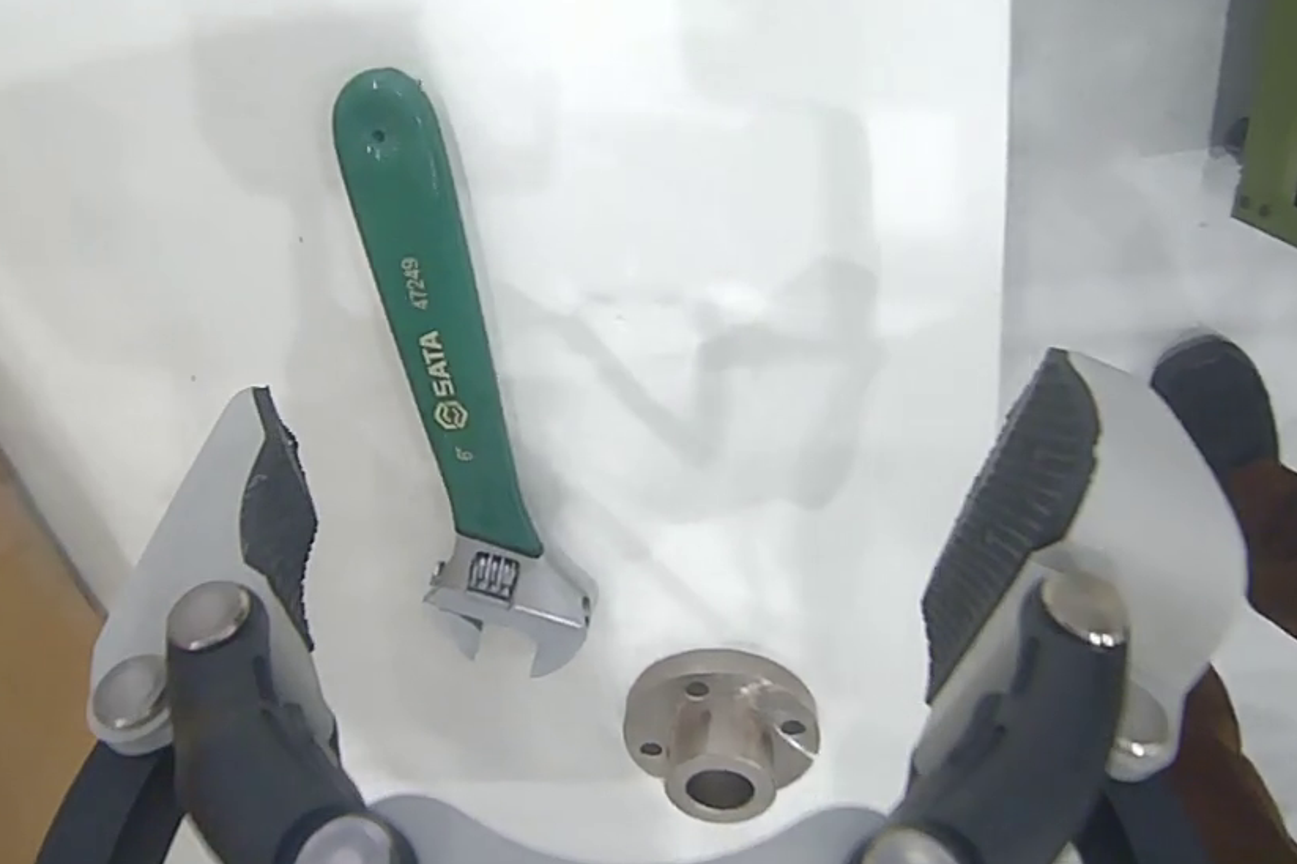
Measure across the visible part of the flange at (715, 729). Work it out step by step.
Physical size ≈ 4.4 cm
Edges: (662, 783), (779, 666)
Size in pixels = √((779 − 662)² + (783 − 666)²) = 165 px
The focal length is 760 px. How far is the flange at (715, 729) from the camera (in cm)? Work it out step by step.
Distance = focal length × physical size / size in pixels = 760 × 4.4 / 165 = 20.3 cm
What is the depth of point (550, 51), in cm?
13.7
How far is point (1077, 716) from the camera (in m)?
0.066
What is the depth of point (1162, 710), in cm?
7.3
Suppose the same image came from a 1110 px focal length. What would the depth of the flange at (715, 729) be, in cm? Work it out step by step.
Distance = focal length × physical size / size in pixels = 1110 × 4.4 / 165 = 29.6 cm
